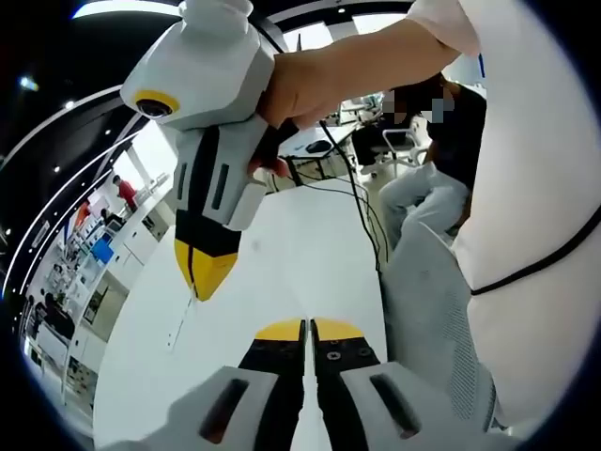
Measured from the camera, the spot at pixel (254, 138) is 0.100 m away.
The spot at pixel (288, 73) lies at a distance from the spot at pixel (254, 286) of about 0.502 m.
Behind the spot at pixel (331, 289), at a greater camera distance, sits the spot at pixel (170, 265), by 0.317 m.
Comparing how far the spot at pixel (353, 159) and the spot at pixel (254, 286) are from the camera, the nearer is the spot at pixel (254, 286).
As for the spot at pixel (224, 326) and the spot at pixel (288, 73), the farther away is the spot at pixel (224, 326).
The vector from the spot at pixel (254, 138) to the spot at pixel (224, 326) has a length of 0.488 m.
